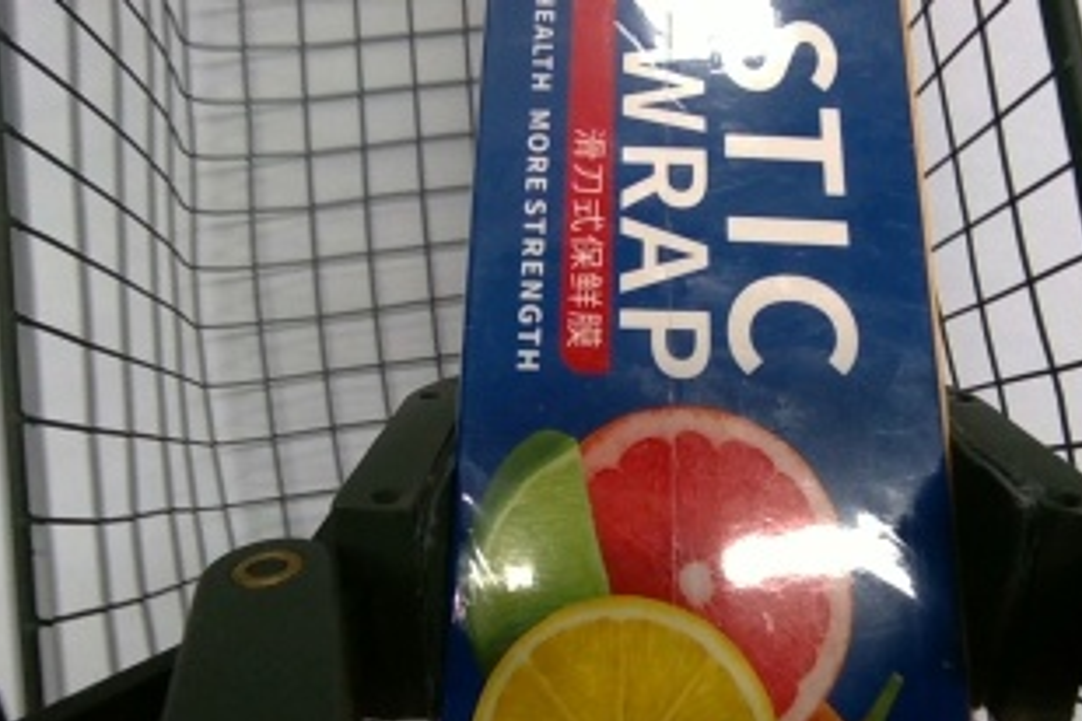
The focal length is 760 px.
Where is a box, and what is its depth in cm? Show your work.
Position in the image: (705, 659)
Edge pixels: (460, 420), (940, 420)
Apparent size = 940 - 460 = 480 px
Real size ≈ 5.2 cm
Depth = focal length * real size / apparent size = 760 * 5.2 / 480 = 8.2 cm
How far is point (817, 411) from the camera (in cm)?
8.3
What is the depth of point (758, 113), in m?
0.091
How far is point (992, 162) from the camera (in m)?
0.191
